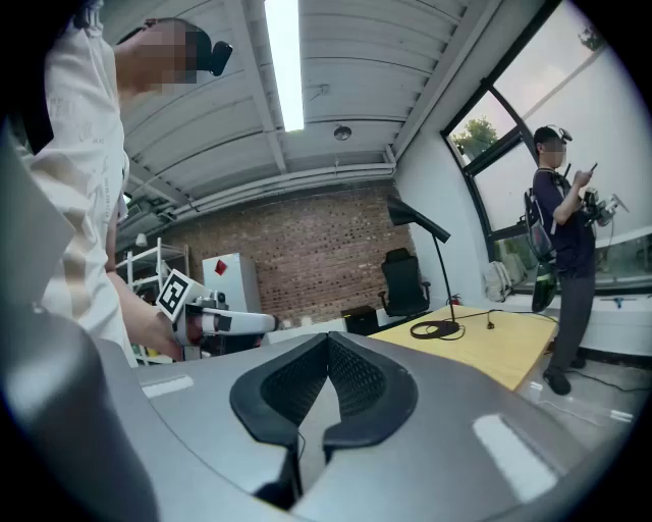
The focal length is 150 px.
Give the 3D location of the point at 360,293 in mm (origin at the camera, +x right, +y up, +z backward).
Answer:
(503, -543, -2320)

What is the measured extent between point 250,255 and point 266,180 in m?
1.169

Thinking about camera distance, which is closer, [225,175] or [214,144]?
[214,144]

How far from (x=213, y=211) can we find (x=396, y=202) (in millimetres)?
3018

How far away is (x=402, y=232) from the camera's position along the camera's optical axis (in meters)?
2.447

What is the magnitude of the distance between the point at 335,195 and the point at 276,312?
2.127 metres

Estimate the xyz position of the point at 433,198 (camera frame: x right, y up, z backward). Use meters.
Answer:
(1.448, 0.821, -1.780)

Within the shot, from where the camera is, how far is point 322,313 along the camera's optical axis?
2268 mm

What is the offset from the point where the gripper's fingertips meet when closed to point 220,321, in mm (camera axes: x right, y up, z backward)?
(-147, -38, -78)

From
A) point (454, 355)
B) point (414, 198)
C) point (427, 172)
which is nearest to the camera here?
point (454, 355)

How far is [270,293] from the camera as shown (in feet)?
7.397

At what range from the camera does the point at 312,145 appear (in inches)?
76.55

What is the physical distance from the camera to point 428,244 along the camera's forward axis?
2.091 metres

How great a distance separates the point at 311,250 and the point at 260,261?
826mm

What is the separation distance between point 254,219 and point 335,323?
2.131 m

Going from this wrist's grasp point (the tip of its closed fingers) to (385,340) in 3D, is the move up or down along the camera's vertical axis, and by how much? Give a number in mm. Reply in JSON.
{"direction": "down", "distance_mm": 319}

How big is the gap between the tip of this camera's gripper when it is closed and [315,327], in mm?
2372

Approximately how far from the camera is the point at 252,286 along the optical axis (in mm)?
1961

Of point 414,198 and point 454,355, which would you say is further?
point 414,198

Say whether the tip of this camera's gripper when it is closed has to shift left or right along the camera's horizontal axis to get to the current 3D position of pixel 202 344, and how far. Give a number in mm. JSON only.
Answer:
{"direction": "left", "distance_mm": 191}

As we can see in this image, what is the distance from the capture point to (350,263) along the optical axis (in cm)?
236.3

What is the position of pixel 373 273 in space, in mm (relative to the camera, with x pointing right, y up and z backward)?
(721, -246, -2356)

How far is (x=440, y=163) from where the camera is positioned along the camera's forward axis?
1482mm

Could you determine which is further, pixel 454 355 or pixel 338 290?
pixel 338 290

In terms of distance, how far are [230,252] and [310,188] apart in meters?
1.710

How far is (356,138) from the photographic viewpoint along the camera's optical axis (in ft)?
6.312

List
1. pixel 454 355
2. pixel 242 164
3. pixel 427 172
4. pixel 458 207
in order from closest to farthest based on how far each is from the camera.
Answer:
pixel 454 355
pixel 458 207
pixel 427 172
pixel 242 164
